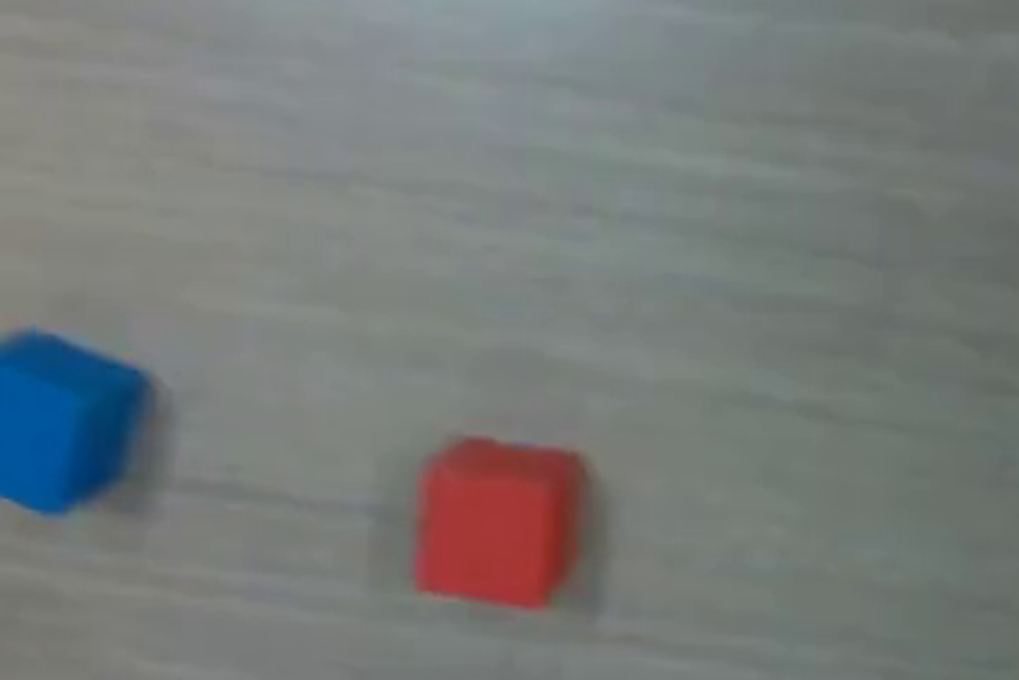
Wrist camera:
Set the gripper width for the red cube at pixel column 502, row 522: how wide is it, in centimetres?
Approx. 3.3 cm.
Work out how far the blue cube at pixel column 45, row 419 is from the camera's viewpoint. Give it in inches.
Approx. 12.7 in.
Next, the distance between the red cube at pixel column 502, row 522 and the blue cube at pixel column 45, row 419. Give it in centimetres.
Approx. 8.9 cm.
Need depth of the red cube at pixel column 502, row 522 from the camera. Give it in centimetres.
Approx. 31.8 cm.
